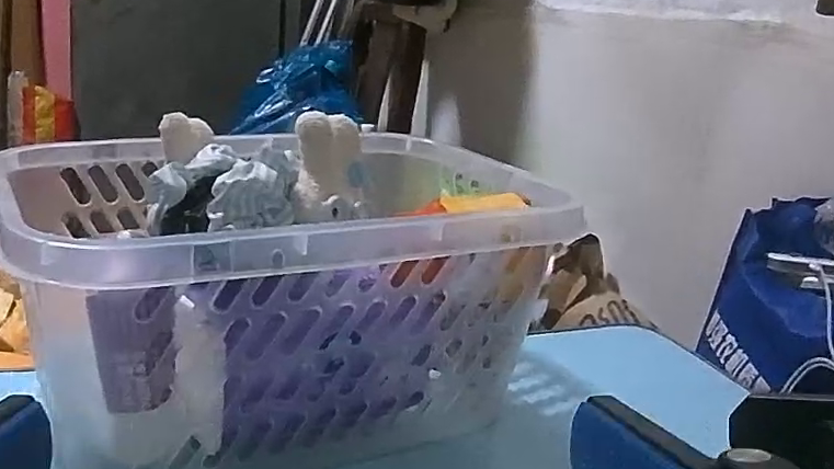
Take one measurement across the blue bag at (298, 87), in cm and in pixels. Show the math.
True size ≈ 25.9 cm
Opposite edges: (245, 96), (352, 80)
Apparent size = √((352 − 245)² + (96 − 80)²) = 108 px
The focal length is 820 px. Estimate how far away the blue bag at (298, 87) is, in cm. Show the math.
Distance = focal length × true size / apparent size = 820 × 25.9 / 108 = 196.6 cm
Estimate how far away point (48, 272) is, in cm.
29.0
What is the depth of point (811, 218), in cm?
79.0
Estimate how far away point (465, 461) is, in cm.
39.6
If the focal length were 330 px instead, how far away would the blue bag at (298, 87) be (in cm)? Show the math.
Distance = focal length × true size / apparent size = 330 × 25.9 / 108 = 79.1 cm
